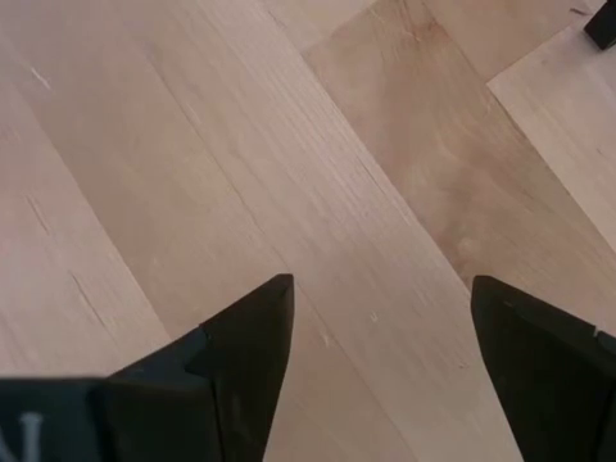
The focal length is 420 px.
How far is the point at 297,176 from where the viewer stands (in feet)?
0.482

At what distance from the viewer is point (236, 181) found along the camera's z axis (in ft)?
0.489

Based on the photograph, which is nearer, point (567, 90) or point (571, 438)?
point (571, 438)

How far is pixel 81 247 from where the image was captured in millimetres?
151

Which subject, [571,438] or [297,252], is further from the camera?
[297,252]

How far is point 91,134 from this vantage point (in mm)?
155

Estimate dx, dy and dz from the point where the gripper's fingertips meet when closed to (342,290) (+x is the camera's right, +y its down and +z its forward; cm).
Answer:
(-0.9, 0.1, 3.3)

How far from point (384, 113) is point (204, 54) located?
0.227ft

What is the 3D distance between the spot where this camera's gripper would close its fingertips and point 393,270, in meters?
0.033

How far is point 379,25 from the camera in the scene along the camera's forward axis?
149mm

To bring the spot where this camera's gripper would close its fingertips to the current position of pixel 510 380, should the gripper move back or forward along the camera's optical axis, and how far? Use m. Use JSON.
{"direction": "back", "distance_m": 0.024}

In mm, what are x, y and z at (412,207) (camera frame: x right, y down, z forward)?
(36, -8, 141)

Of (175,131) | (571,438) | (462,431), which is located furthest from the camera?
(175,131)

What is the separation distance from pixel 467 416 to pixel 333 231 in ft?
0.246

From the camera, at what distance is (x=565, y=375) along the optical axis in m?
0.065

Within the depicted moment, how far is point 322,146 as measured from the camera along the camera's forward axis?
147mm

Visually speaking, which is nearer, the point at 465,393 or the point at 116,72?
the point at 465,393

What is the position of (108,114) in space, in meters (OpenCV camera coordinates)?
(-0.071, -0.042, 0.155)

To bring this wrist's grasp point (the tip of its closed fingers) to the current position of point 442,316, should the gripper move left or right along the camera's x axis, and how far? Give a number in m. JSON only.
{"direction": "right", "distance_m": 0.024}

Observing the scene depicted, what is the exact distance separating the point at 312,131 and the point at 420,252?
0.187 ft

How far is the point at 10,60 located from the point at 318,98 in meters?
0.115

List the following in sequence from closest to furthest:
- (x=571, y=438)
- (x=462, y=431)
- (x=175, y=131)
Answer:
(x=571, y=438)
(x=462, y=431)
(x=175, y=131)

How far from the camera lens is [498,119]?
0.459 ft

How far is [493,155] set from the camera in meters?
0.139

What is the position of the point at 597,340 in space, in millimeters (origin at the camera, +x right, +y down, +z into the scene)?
(49, 19, 66)

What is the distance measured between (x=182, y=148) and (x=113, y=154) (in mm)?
25
